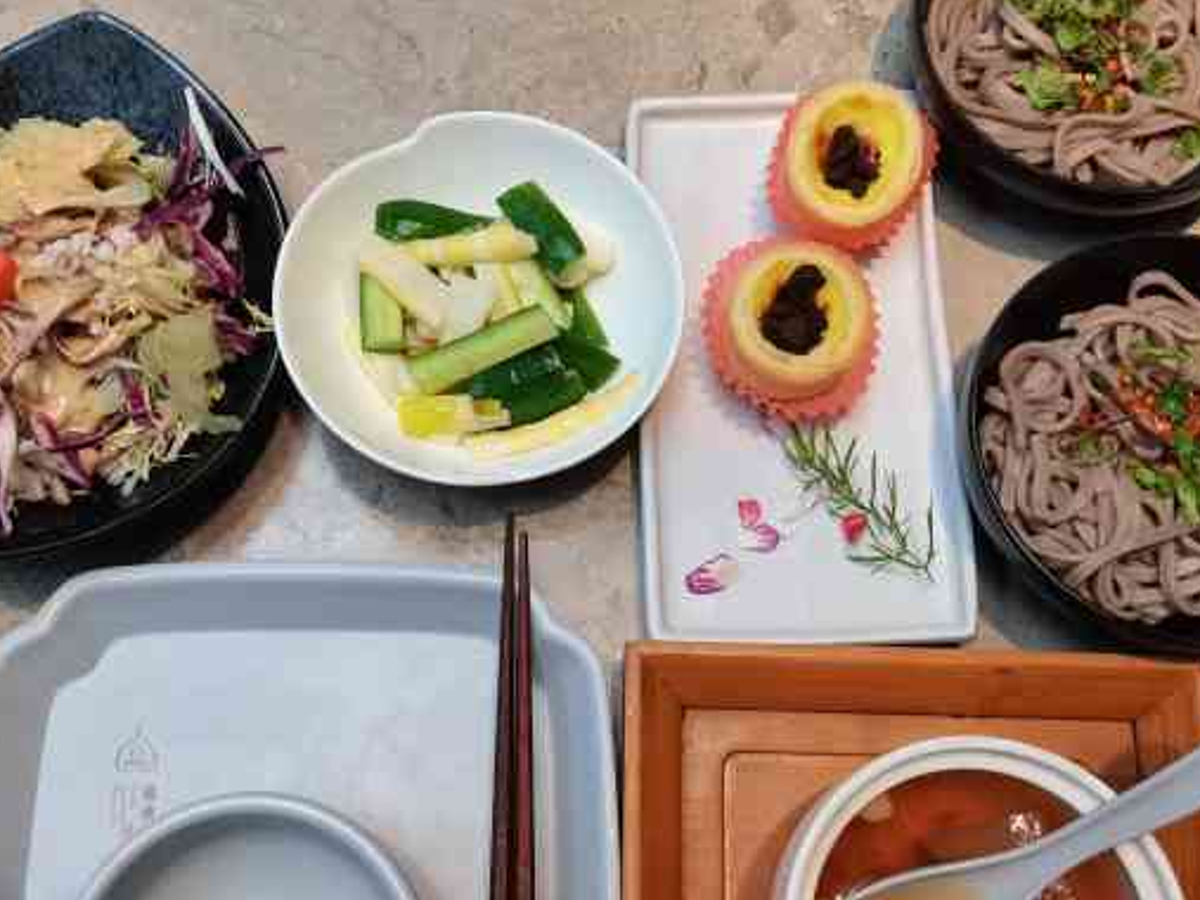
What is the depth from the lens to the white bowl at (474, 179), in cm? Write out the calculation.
Opposite edges: (271, 298), (684, 298)
Physical span parallel to the image plane ≈ 14.7 cm
Apparent span = 684 - 271 = 413 px
Focal length ≈ 1290 px
Depth = focal length * physical span / apparent span = 1290 * 14.7 / 413 = 45.9 cm
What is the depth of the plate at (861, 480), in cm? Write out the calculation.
Opposite edges: (789, 94), (806, 643)
Physical span parallel to the image plane ≈ 20.1 cm
Apparent span = sqrt((806 - 789)^2 + (643 - 94)^2) = 549 px
Depth = focal length * physical span / apparent span = 1290 * 20.1 / 549 = 47.2 cm
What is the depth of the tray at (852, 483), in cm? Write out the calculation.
Opposite edges: (792, 95), (808, 641)
Physical span parallel to the image plane ≈ 20.0 cm
Apparent span = sqrt((808 - 792)^2 + (641 - 95)^2) = 546 px
Depth = focal length * physical span / apparent span = 1290 * 20.0 / 546 = 47.3 cm
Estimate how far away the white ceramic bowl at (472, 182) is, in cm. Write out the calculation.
Opposite edges: (271, 298), (685, 298)
Physical span parallel to the image plane ≈ 14.8 cm
Apparent span = 685 - 271 = 414 px
Depth = focal length * physical span / apparent span = 1290 * 14.8 / 414 = 46.1 cm
